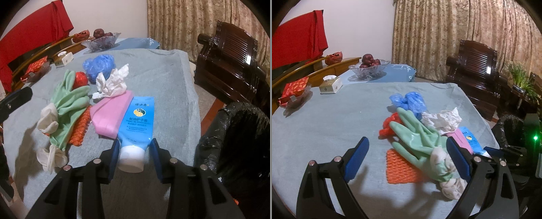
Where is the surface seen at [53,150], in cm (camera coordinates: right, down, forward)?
(-10.3, 4.5, 9.4)

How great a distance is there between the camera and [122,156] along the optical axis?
0.101 metres

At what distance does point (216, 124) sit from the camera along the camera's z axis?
105mm

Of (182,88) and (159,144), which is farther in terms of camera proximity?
(182,88)

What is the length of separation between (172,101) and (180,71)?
0.090 metres

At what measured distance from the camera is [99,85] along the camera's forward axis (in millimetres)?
164

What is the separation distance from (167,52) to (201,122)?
0.658 m

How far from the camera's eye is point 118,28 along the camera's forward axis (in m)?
1.424

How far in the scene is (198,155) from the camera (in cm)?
8.9

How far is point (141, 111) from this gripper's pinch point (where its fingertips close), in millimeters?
47

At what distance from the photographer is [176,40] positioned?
154.0cm

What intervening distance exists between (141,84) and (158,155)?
16.5 cm

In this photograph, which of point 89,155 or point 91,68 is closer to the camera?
point 89,155

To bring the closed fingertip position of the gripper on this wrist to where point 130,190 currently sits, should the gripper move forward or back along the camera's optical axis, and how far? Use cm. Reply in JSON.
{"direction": "back", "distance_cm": 3.8}

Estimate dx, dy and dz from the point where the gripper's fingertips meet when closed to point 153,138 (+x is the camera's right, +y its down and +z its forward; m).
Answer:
(0.022, -0.006, 0.001)

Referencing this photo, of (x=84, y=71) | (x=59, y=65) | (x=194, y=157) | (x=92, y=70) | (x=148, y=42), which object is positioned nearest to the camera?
(x=194, y=157)

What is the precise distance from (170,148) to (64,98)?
160mm

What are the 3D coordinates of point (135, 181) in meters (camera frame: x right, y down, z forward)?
(0.000, 0.074, 0.099)

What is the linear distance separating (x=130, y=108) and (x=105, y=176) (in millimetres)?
100

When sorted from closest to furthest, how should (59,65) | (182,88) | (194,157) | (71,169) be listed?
(71,169) → (194,157) → (182,88) → (59,65)

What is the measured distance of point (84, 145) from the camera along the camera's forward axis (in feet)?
0.438

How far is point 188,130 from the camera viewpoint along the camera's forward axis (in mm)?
115

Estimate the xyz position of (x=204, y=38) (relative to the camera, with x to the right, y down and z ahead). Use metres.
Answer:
(0.699, -0.773, 0.649)

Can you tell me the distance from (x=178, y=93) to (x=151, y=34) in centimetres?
251.1

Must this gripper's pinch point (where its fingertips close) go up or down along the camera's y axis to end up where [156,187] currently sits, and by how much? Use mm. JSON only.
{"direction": "down", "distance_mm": 43}

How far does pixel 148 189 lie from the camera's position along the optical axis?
0.298ft

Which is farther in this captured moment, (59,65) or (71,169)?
(59,65)
